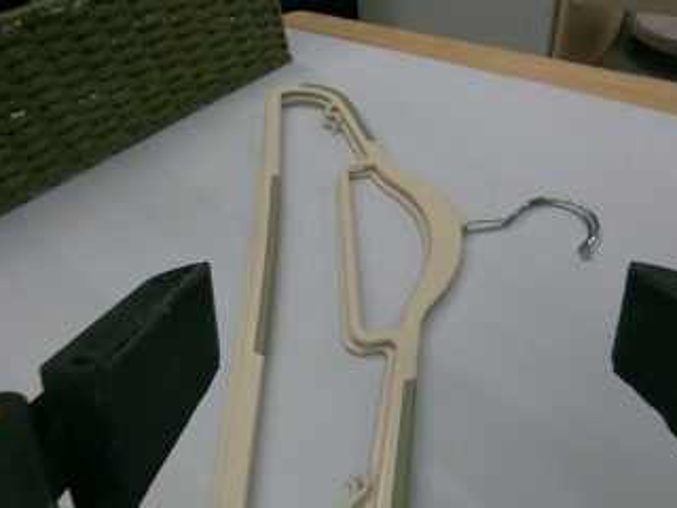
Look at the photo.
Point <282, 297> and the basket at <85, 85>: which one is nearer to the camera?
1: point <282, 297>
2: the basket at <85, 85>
1

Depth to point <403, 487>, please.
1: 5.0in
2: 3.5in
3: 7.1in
3

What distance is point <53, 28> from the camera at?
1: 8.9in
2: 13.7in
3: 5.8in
2

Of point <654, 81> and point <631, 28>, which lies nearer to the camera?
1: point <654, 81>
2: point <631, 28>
1

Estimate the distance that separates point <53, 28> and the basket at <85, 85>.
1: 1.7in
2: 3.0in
1

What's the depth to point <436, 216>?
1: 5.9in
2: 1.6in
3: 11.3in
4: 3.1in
3

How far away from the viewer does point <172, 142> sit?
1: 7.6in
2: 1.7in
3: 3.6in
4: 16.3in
4

